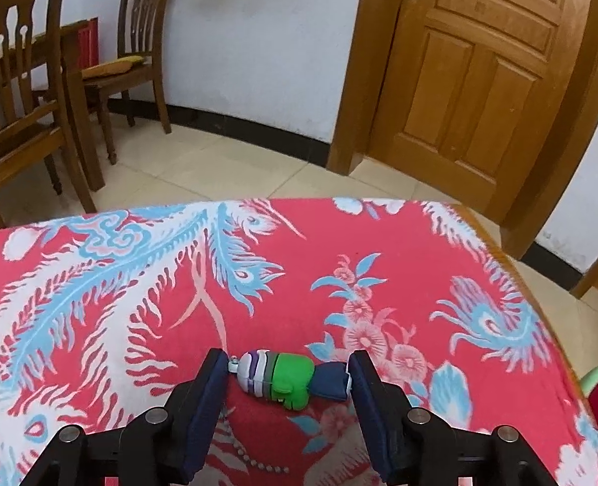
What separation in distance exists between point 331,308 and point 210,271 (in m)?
0.072

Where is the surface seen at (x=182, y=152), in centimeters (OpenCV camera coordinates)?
(-56.5, -45.5, 139.8)

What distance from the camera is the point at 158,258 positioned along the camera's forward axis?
175 millimetres

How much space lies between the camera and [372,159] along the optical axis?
152.2cm

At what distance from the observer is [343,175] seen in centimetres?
137.7

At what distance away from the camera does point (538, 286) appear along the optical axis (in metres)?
1.032

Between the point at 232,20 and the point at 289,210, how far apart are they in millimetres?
1373

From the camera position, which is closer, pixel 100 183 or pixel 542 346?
pixel 542 346

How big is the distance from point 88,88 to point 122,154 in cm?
42.9

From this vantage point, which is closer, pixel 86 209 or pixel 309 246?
pixel 309 246

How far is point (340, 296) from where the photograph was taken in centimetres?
17.3

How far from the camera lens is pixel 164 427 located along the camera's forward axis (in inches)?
2.55

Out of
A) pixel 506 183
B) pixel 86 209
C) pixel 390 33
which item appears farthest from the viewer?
pixel 506 183

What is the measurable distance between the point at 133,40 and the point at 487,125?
5.896 ft

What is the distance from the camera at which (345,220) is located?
22.5 centimetres

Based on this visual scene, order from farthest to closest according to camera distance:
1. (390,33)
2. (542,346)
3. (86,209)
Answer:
(390,33) → (86,209) → (542,346)

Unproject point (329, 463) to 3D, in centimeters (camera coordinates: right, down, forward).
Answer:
(1.4, 9.1, 10.5)

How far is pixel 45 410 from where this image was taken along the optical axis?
0.094m

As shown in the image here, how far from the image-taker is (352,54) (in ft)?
3.348

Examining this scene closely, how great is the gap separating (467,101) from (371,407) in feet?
4.695

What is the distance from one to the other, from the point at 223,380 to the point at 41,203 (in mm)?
1489

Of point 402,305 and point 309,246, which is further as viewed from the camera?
point 309,246

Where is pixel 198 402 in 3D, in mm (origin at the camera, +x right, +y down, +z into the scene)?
(-30, 46, 78)
